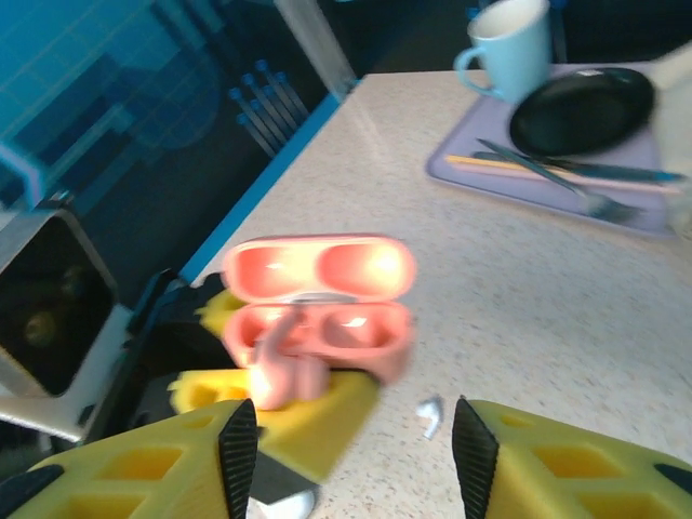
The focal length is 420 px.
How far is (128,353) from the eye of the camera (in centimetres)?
15.3

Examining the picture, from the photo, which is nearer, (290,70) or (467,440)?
(467,440)

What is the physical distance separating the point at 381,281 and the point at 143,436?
0.082 meters

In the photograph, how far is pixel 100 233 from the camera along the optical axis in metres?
0.647

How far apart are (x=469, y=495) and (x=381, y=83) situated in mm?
786

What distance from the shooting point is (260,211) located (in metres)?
0.713

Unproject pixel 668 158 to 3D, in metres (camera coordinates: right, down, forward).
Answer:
(0.302, -0.099, 0.394)

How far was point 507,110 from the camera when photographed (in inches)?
21.62

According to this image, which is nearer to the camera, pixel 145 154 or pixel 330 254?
pixel 330 254

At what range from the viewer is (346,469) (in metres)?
0.384

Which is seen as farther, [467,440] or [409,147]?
[409,147]

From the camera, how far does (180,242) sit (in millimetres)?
738

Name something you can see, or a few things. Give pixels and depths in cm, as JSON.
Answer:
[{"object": "white earbud", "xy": [430, 412], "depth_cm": 37.1}]

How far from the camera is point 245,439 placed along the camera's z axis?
8.6 cm

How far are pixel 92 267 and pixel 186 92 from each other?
63.4cm

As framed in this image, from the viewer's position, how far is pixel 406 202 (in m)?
0.554

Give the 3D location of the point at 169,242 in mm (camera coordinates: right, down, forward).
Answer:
(-306, -36, 724)

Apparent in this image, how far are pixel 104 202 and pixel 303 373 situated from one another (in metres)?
0.643
